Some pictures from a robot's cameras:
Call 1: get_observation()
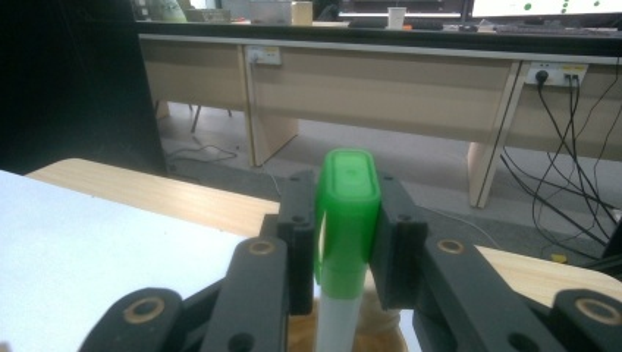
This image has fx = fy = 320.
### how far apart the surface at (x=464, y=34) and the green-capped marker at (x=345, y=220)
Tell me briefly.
Best guess: 944 mm.

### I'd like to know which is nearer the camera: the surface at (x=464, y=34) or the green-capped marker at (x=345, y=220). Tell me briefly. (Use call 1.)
The green-capped marker at (x=345, y=220), by the look of it.

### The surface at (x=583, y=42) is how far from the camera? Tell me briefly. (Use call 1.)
Estimated at 806 mm.

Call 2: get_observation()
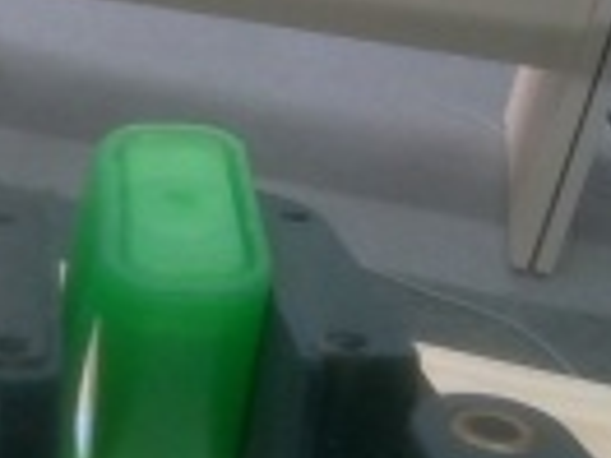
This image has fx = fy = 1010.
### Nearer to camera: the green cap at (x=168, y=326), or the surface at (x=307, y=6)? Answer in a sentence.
It's the green cap at (x=168, y=326).

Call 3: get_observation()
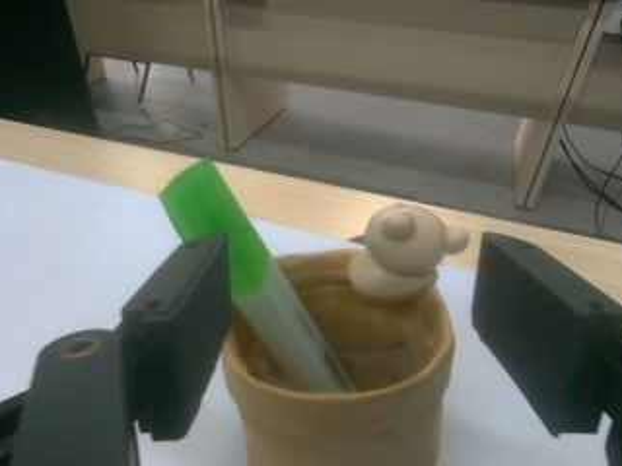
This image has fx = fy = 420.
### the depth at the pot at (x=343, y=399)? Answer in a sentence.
The depth is 116 mm.

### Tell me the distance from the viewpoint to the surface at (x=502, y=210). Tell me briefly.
Maybe 1536 mm.

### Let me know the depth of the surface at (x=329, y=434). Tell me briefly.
127 mm or so.

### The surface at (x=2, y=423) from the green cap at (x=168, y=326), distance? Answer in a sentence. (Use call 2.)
It's about 17 mm.

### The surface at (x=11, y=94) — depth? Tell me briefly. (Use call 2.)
1917 mm or so.

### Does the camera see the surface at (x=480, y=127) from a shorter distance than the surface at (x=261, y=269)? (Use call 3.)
No.

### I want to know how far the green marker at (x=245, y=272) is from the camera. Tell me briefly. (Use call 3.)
Close to 134 mm.

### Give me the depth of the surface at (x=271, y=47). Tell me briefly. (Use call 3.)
Somewhere near 1492 mm.

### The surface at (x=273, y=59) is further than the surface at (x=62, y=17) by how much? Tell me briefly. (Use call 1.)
Something like 435 mm.

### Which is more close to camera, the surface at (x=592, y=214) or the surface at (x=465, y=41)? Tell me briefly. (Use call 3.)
Should be the surface at (x=465, y=41).

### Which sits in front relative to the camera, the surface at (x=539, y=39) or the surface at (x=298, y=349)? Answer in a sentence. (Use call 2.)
The surface at (x=298, y=349) is closer to the camera.

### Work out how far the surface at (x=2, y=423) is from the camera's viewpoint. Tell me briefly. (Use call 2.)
Around 71 mm.

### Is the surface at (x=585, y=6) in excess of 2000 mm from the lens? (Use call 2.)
No.

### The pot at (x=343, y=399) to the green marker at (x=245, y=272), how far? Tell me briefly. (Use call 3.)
Roughly 48 mm.

